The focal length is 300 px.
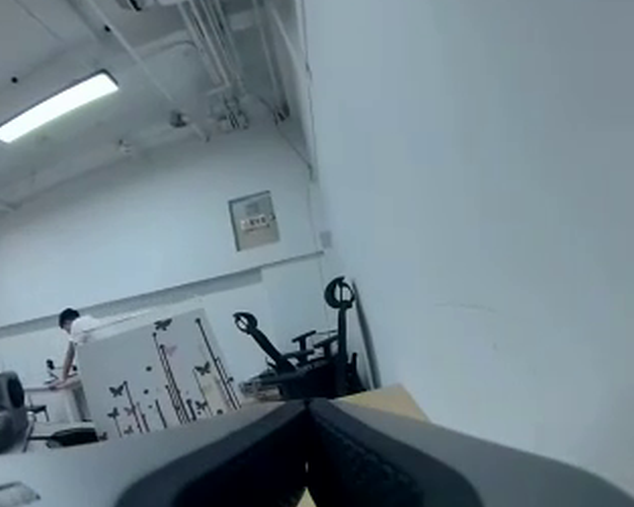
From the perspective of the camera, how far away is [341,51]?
2.289 ft

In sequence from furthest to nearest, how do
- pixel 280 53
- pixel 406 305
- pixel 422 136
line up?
pixel 280 53 → pixel 406 305 → pixel 422 136

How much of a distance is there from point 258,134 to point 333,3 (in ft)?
8.694

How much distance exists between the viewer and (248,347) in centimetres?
301.3

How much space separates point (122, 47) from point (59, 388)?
2.871m

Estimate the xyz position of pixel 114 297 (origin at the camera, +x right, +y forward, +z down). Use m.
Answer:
(-2.218, 2.996, 0.483)

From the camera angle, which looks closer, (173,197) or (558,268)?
(558,268)

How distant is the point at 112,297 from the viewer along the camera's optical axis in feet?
9.830

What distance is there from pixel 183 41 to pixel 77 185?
2.317m

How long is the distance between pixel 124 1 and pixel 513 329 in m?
2.173

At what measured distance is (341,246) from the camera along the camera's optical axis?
205.2cm

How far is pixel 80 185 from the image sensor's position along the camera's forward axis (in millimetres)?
3079

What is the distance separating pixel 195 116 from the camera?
273.3 centimetres

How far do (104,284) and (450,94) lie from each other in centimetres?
372.5

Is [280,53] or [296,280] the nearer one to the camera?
[280,53]

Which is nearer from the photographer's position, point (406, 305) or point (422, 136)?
point (422, 136)

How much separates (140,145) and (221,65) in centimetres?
141.1

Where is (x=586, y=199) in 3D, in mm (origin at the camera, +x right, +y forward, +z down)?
(173, 160, -34)

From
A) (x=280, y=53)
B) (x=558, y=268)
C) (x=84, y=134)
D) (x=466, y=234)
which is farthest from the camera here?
(x=84, y=134)

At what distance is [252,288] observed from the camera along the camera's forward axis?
3.049 m

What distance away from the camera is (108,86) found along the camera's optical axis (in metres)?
1.725

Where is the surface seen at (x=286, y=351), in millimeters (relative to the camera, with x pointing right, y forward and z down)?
(-300, 2957, 973)

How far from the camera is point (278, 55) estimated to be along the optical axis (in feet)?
7.328
